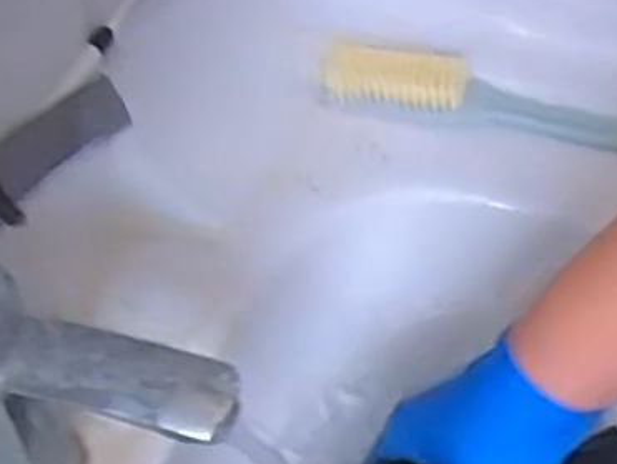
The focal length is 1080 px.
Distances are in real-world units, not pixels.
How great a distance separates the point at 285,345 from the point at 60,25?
231 mm

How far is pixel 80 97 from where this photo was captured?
15.52 inches

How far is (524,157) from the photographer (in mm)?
696

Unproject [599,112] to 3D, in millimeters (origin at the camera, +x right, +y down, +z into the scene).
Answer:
(190, -78, 704)

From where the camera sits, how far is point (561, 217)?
68.2cm

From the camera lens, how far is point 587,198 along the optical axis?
68.3cm

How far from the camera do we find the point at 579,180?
2.251ft

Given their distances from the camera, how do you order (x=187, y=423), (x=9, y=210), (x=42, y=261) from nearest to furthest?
(x=9, y=210) → (x=187, y=423) → (x=42, y=261)

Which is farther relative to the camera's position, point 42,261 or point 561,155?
point 561,155

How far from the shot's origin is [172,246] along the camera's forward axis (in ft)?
2.07

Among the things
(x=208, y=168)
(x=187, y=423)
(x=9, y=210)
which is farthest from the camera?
(x=208, y=168)

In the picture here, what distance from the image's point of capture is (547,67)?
2.343 ft

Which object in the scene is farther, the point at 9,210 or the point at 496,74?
the point at 496,74

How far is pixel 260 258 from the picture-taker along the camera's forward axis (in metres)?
0.65

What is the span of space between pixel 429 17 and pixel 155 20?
0.19 m

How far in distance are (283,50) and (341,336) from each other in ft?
0.62

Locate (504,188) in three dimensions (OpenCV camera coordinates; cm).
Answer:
(12.5, -2.8, 68.8)

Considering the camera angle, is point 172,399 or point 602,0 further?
point 602,0

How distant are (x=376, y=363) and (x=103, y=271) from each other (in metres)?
0.18

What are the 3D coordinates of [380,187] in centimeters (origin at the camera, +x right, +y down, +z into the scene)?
(4.5, -2.8, 68.3)

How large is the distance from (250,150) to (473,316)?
0.575ft

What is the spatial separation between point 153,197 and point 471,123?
8.52 inches

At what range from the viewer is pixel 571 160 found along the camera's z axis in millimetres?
692
